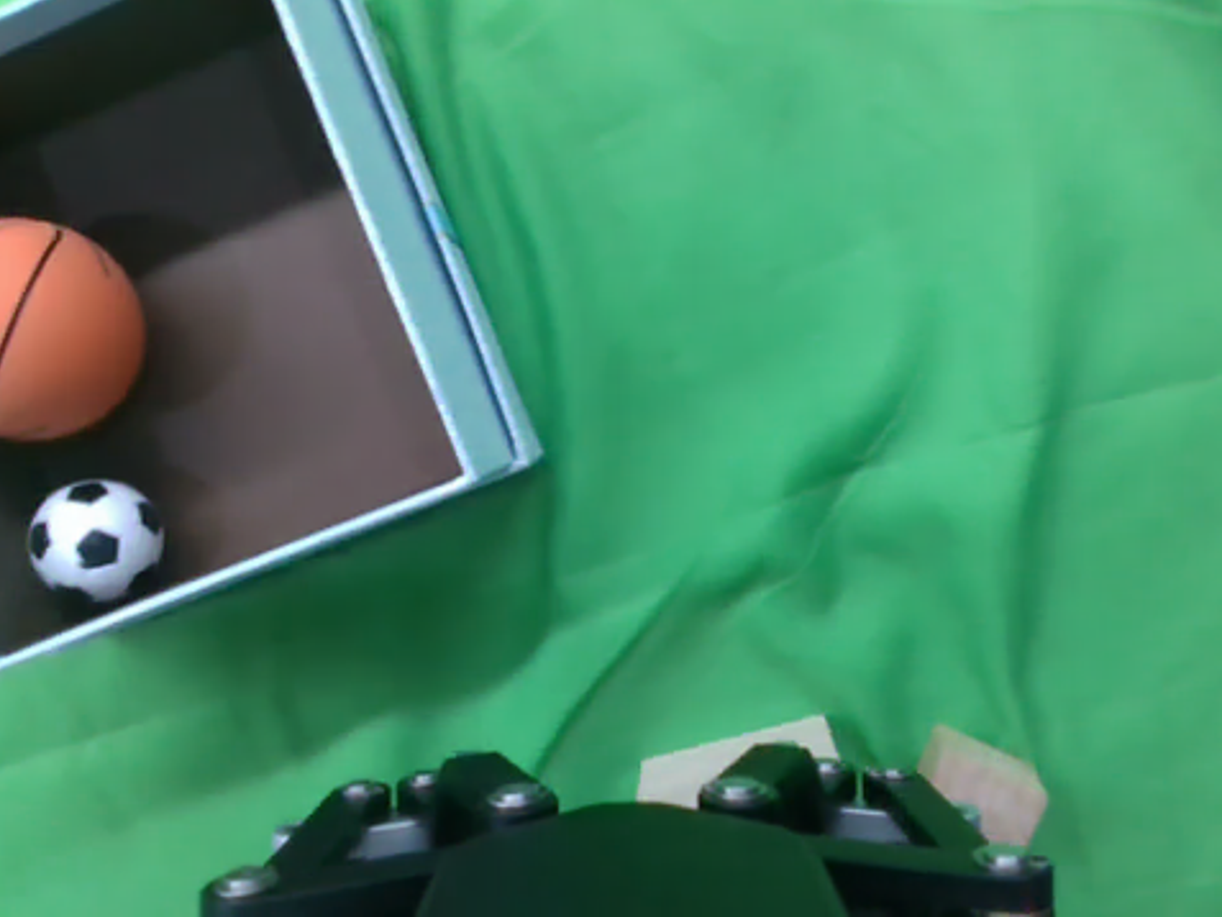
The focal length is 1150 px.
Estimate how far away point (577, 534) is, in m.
0.35
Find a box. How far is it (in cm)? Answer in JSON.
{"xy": [170, 121], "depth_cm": 34.7}
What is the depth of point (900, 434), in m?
0.35
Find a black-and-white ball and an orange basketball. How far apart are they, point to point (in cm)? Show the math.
Black-and-white ball: at (96, 523), depth: about 32.4 cm
Orange basketball: at (21, 324), depth: about 29.7 cm
Offset in the image plane: about 5.3 cm
Depth offset = 32.4 - 29.7 = 2.7 cm
Distance = sqrt(offset in the image plane^2 + depth offset^2) = sqrt(5.3^2 + 2.7^2) = 5.9 cm
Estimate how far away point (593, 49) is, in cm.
34.6
